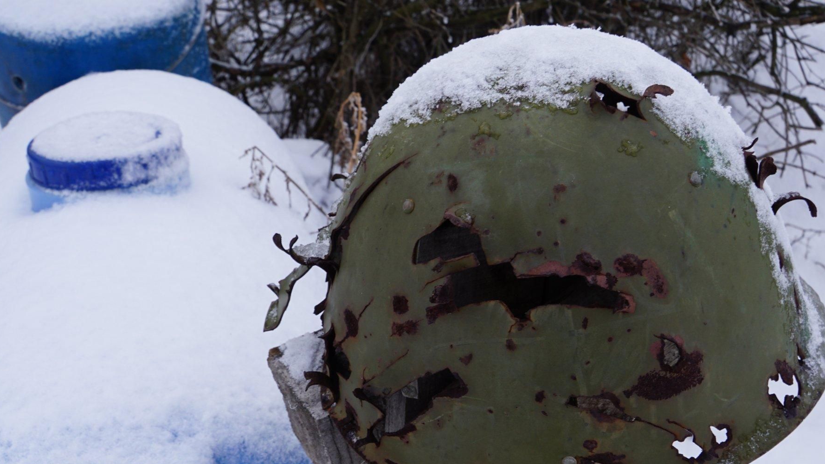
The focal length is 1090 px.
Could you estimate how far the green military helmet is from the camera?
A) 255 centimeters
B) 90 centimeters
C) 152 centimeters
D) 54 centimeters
D

